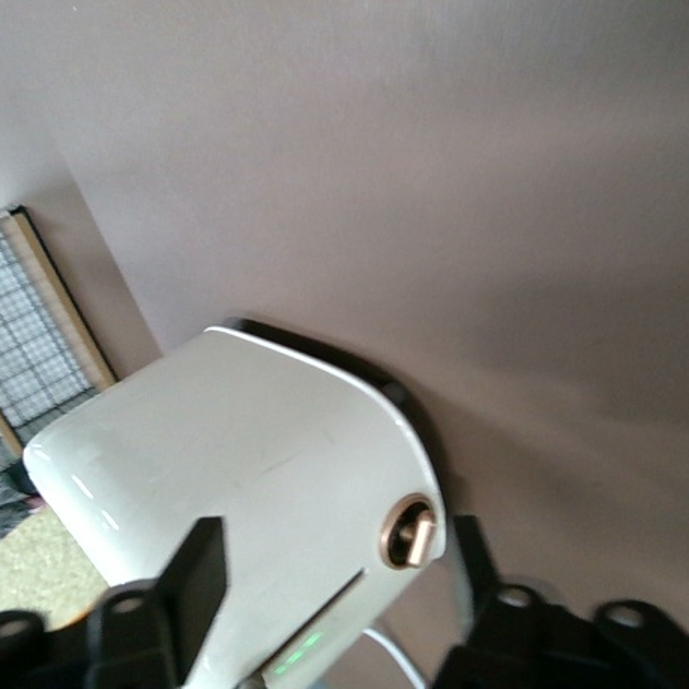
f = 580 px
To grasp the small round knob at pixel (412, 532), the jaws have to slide right.
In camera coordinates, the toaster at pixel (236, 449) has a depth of 28 centimeters.
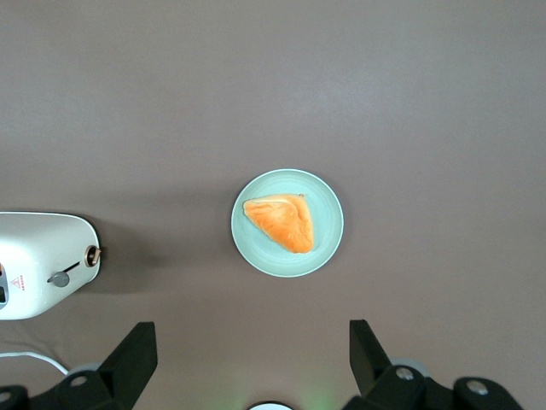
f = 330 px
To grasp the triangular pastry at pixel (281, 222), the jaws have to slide right.
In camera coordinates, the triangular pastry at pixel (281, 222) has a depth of 56 centimeters.
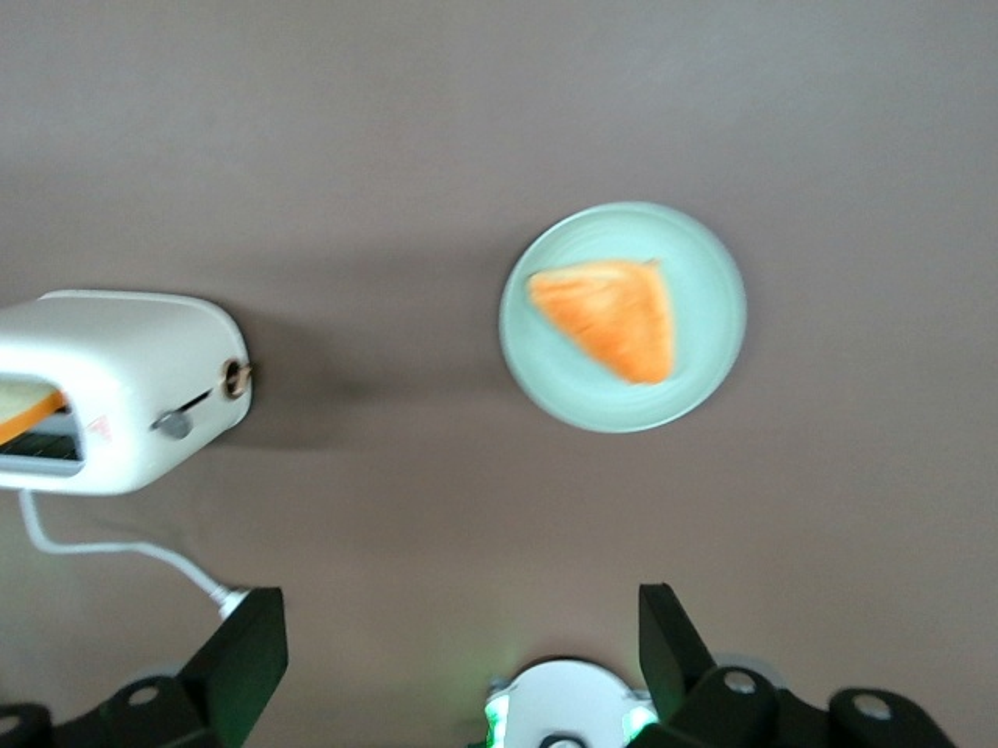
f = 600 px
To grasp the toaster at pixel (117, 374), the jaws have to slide left.
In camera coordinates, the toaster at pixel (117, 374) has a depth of 44 centimeters.
